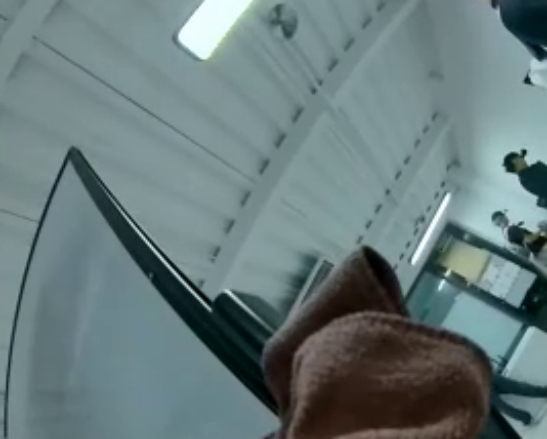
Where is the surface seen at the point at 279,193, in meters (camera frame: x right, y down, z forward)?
(0.040, -0.177, 2.232)

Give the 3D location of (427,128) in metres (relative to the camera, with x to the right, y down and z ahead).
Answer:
(1.780, -1.198, 3.477)

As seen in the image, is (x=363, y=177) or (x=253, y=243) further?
(x=363, y=177)

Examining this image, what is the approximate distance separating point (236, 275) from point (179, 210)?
595 mm

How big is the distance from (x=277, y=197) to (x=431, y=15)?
84.92 inches

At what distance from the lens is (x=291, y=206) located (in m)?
2.617

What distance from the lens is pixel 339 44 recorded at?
7.321ft

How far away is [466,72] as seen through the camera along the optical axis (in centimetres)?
266.4

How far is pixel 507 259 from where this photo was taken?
11.715 ft

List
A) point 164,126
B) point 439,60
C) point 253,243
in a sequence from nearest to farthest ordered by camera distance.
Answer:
point 164,126 < point 253,243 < point 439,60

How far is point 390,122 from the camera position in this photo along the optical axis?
296.1 cm

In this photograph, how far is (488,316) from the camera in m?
3.556

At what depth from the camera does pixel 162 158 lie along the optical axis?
6.030 ft

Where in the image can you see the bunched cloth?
(369, 386)

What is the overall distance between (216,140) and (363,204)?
182.9 cm

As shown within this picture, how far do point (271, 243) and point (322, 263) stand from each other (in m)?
0.508

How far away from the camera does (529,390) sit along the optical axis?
1.990 metres

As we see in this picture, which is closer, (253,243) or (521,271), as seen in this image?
(253,243)
